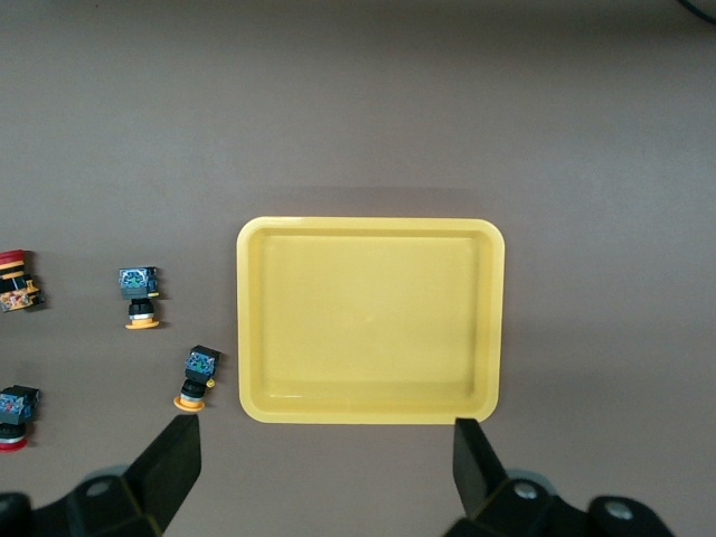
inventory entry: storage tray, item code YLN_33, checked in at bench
[request] Any idea how far the spot at pixel column 507, row 421 is from the yellow tray at column 368, row 224, in mm?
[reply] ~327 mm
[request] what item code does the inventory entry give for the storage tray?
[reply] the item code listed is YLN_33.
[request] What's the distance from my viewpoint to the yellow tray at column 368, row 224, in mm?
[reply] 541 mm or so.
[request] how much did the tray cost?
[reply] can't tell from the photo
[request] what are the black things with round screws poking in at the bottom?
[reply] gripper fingers
[request] Could you estimate how far the spot at pixel column 411, row 473 is from the camera, in mm?
[reply] The depth is 593 mm.
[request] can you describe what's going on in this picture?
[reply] a shallow yellow tray sits empty on a plain grey surface, with four small dark objects with colorful patterned faces lying to its left. two black gripper fingers reach in from the bottom edge.
[request] What's the range from the camera to the spot at pixel column 260, row 377, in mm?
[reply] Roughly 577 mm from the viewpoint.
